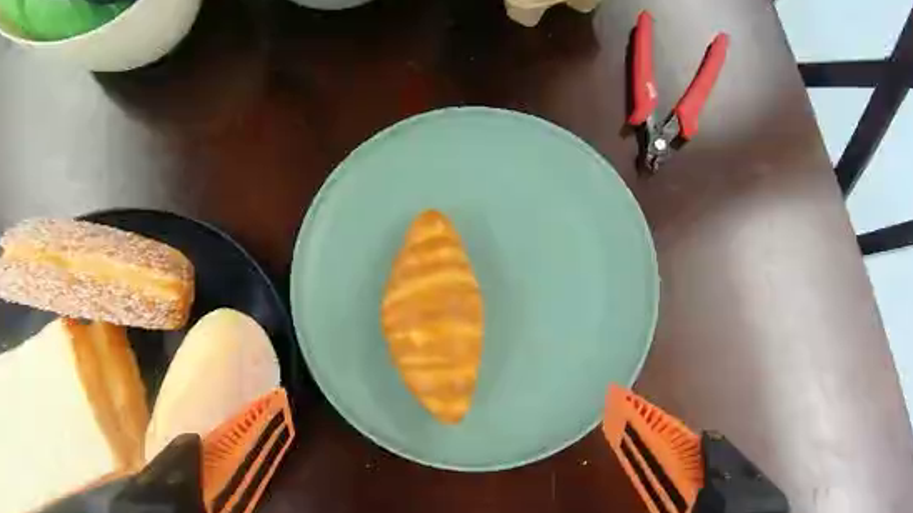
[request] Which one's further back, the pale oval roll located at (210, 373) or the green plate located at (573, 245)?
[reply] green plate
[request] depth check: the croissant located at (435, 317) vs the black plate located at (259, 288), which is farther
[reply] black plate
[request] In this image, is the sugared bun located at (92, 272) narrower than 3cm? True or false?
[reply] false
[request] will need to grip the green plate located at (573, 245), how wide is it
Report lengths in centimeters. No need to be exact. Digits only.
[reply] 26
